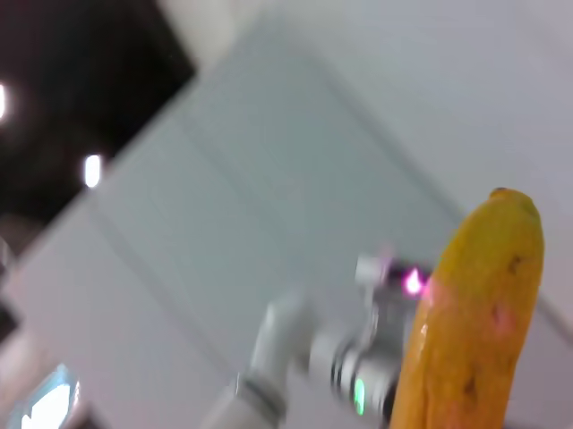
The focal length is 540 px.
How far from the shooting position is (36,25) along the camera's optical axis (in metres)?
3.229

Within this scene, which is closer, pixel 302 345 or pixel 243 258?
pixel 302 345

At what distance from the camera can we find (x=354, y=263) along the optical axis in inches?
55.15

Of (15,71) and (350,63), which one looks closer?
(350,63)

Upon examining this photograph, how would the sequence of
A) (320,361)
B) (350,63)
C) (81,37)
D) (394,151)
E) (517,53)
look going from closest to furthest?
(320,361), (517,53), (350,63), (394,151), (81,37)

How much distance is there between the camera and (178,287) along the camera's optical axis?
1.459m

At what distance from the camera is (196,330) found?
4.760 feet

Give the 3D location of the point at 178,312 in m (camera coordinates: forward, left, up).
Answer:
(1.457, 0.306, -0.257)

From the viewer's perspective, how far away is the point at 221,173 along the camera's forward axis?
1.452 meters

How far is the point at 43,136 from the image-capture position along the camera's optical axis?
12.586ft

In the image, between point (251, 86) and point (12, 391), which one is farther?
point (12, 391)

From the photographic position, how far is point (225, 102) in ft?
4.769

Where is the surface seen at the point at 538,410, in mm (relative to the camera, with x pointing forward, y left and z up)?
(1340, -602, -476)

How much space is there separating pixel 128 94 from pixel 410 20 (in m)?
3.226

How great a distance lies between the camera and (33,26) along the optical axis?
3225 millimetres

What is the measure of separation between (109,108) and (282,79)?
8.598 ft

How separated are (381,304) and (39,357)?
3392mm

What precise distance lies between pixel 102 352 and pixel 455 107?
112.7cm

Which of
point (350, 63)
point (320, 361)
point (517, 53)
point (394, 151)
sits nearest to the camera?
point (320, 361)

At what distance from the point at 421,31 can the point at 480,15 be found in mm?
137

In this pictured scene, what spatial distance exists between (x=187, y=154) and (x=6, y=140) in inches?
114.93

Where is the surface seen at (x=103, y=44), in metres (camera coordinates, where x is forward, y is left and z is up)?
(3.428, 1.187, 1.084)

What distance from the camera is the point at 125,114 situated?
3.699 meters
